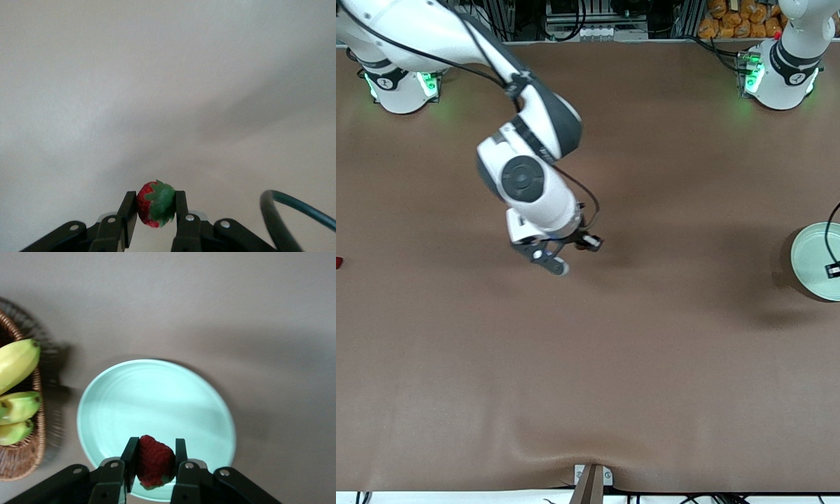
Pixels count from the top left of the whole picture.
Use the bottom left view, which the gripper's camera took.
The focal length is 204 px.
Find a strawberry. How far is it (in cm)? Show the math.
Location: (155, 461)
Opposite edges: (155, 440), (155, 487)
Size in pixels = 487 - 440 = 47 px
Physical size ≈ 3.1 cm
Distance from the camera = focal length × physical size / size in pixels = 204 × 3.1 / 47 = 13.5 cm
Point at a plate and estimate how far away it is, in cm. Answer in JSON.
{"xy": [126, 404], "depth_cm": 26.9}
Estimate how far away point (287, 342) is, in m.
0.21
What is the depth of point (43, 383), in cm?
28.9
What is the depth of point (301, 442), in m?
0.24
